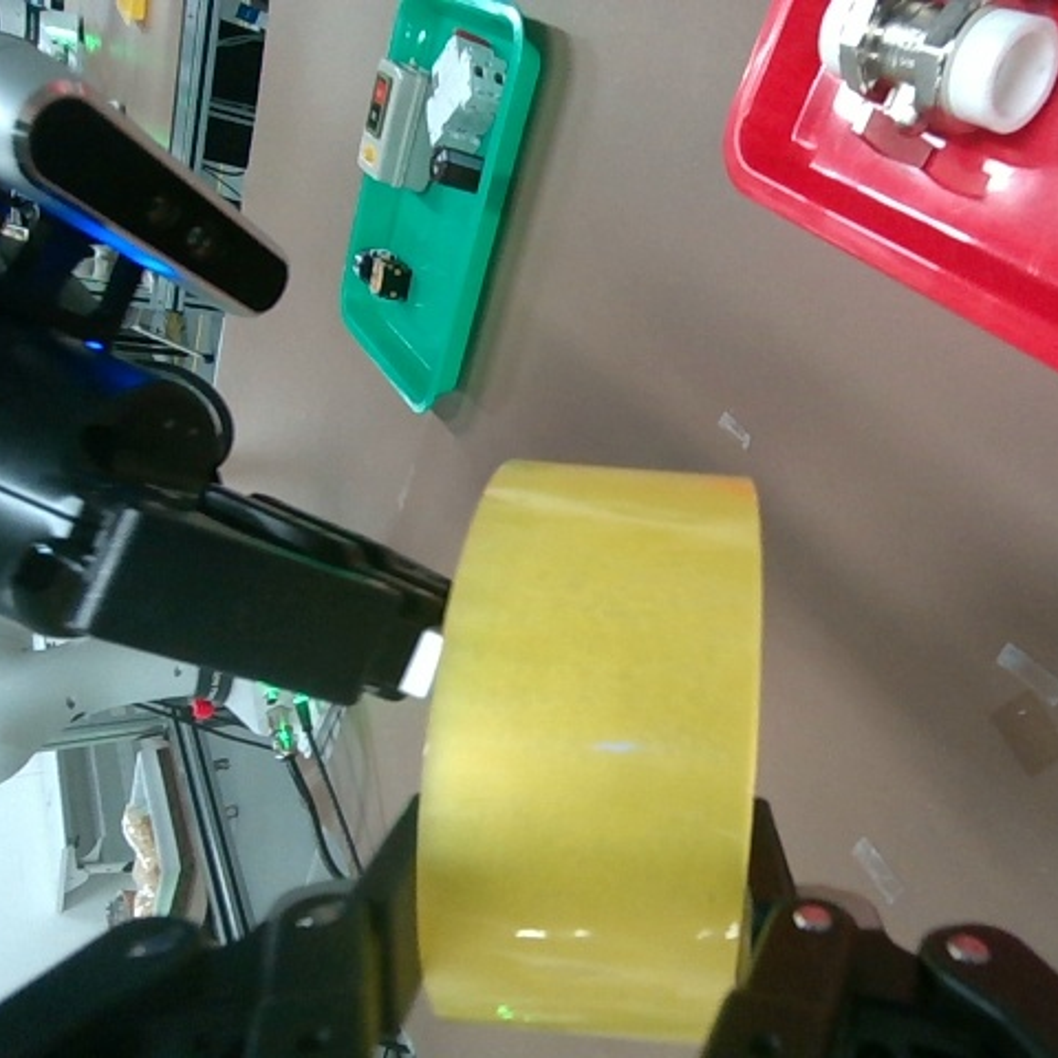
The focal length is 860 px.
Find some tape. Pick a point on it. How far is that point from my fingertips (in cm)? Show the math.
Where the fingertips would meet: pixel (595, 843), depth ~ 16.4 cm
Tape: pixel (594, 710), depth ~ 12.9 cm
Ahead = object depth - fingertip depth = 12.9 - 16.4 = -3.5 cm
Right of the fingertips ~ 0.2 cm
Down from the fingertips ~ -3.3 cm
Distance = sqrt(ahead**2 + right**2 + down**2) = sqrt((-3.5)**2 + 0.2**2 + (-3.3)**2) = 4.8 cm
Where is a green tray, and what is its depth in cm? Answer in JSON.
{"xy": [441, 230], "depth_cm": 76.9}
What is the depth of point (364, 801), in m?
0.939
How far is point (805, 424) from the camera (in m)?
0.451
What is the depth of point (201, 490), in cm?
20.9
